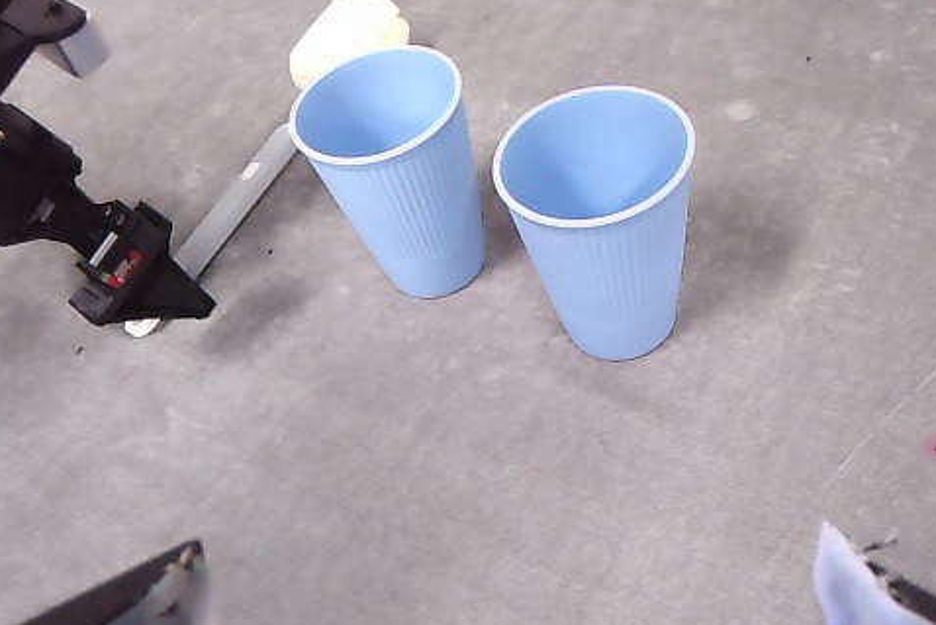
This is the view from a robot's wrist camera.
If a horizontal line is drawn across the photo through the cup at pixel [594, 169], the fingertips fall below it.
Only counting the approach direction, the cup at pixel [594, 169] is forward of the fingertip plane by 0.300 m.
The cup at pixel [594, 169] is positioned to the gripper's right.
